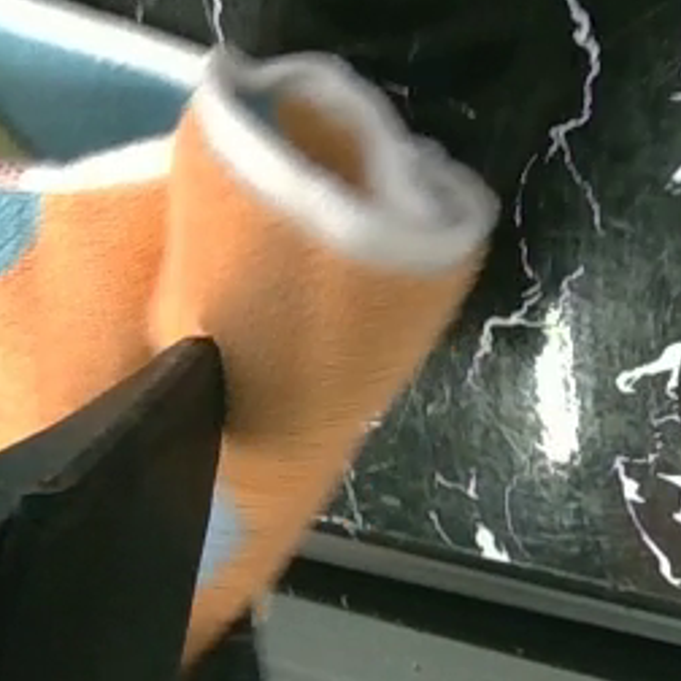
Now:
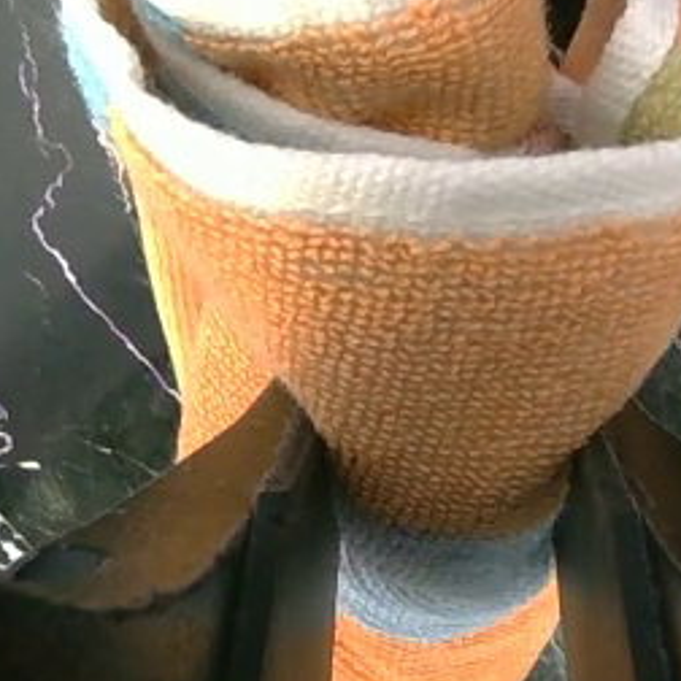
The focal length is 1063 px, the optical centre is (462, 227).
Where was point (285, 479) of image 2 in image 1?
on the gripper
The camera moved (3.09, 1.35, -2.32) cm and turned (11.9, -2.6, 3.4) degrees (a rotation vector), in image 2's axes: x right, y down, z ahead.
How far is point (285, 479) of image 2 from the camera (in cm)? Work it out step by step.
Match in image 1: it moves with the camera, so can't triangulate
Depth ≈ 9.4 cm
